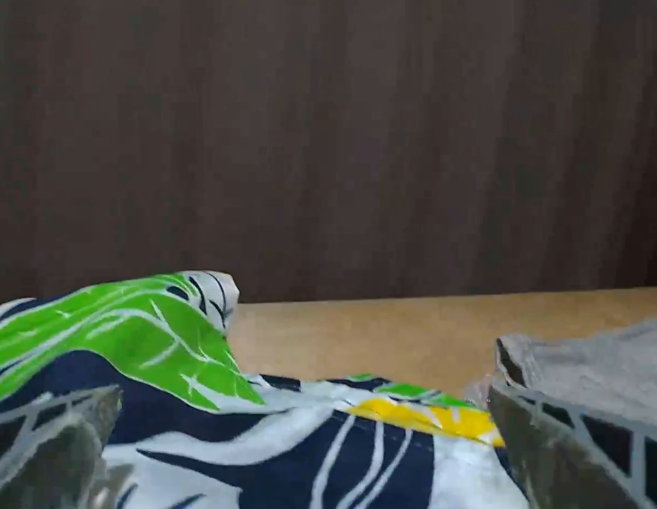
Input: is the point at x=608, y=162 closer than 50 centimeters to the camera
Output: no
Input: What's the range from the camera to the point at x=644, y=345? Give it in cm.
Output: I'd estimate 39.1 centimeters.
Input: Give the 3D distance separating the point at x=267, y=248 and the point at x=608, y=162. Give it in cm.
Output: Just about 76.8 centimeters.
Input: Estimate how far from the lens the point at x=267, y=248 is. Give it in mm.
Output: Depth: 976 millimeters.
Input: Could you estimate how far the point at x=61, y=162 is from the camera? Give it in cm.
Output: Looks like 81.4 centimeters.
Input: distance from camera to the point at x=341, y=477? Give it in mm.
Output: Roughly 158 millimeters from the viewpoint.
